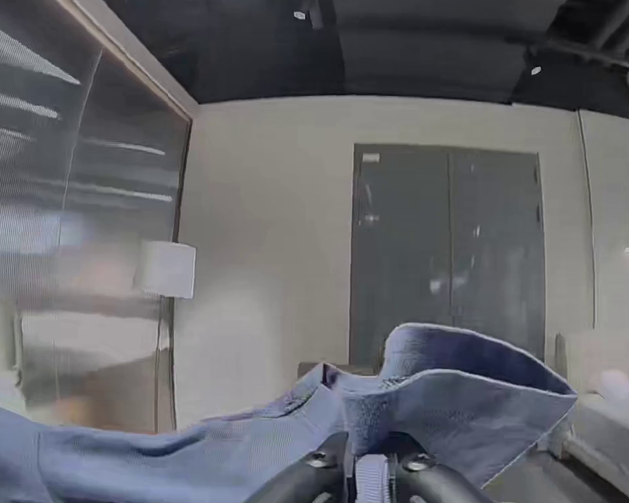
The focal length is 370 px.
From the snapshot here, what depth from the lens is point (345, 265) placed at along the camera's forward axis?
263.9cm

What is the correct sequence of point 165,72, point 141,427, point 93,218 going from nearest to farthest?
1. point 93,218
2. point 141,427
3. point 165,72

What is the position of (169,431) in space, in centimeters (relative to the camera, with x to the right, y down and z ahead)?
(-114.5, 131.4, 250.0)

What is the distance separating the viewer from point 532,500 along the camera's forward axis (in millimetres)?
1588

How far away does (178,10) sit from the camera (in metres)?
3.01

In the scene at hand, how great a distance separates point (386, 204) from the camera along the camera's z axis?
2.67m

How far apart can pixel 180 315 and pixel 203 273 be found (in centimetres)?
36.5

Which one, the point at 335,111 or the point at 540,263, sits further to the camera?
the point at 335,111

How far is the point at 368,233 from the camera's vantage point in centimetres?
265.9

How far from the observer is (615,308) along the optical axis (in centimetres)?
221.4

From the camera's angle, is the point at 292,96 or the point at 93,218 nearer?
the point at 93,218

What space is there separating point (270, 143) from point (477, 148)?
63.30 inches

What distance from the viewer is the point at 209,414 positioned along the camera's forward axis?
2.59 m

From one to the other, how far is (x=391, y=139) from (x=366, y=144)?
0.20 metres

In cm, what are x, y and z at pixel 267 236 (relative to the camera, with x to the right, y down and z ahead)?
(-34.8, -11.0, 275.3)

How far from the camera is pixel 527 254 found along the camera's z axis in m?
2.45

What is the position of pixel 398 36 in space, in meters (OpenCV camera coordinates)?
(0.484, -1.390, 2.112)

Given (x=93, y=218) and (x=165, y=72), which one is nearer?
(x=93, y=218)

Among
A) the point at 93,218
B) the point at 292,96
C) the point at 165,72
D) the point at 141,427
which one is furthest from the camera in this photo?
the point at 292,96

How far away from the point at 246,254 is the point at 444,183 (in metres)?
1.56

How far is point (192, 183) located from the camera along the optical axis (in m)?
2.93

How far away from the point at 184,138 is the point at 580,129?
10.942 ft

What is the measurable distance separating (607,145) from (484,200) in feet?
4.31
